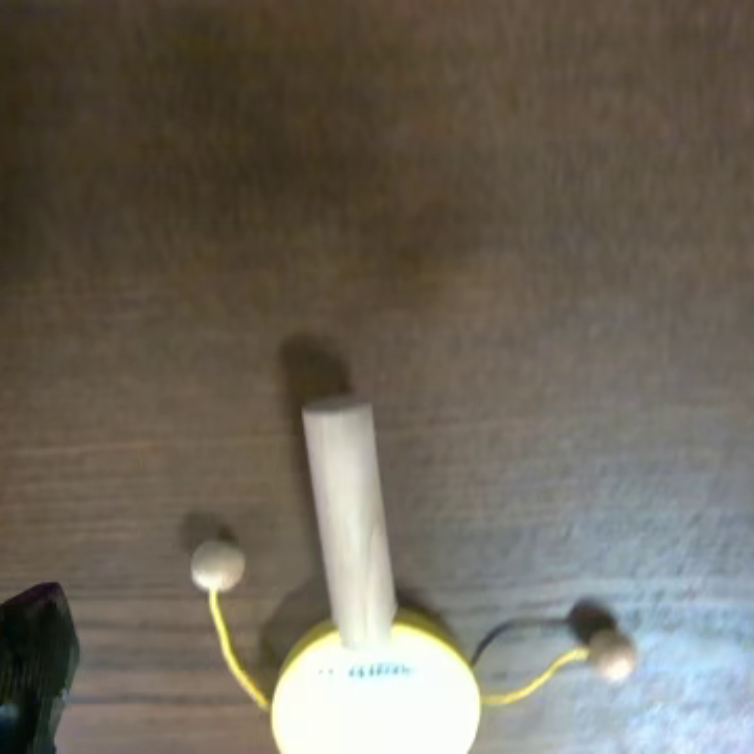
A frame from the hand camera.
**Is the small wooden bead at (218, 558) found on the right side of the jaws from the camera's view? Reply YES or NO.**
NO

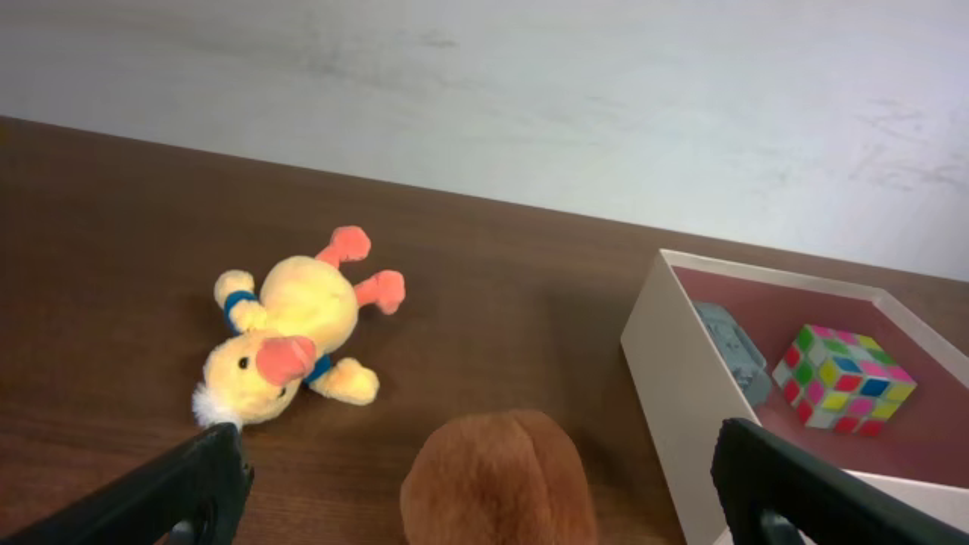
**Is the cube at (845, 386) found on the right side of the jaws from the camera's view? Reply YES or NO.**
YES

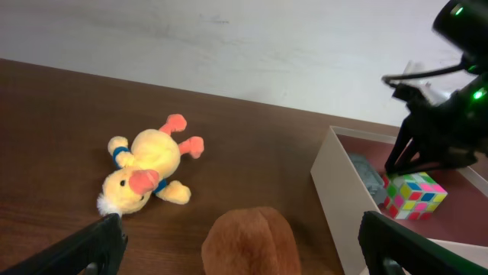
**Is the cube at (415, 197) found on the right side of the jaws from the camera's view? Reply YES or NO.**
YES

